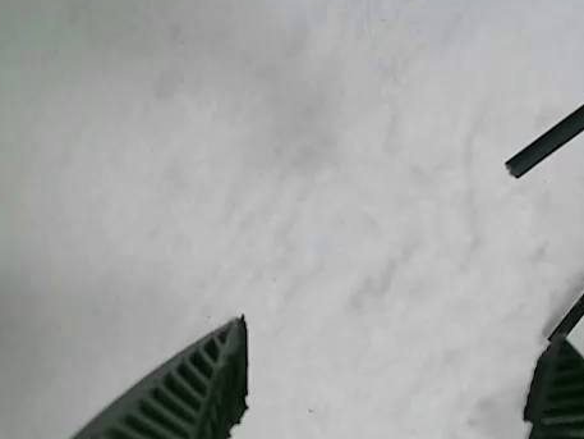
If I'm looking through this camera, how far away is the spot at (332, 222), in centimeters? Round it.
22
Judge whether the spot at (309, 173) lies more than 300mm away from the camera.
No.
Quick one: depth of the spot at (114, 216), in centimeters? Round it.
22
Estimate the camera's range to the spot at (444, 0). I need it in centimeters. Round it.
22
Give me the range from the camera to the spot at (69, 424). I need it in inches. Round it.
9
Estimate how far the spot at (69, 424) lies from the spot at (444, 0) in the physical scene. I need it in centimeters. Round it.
21
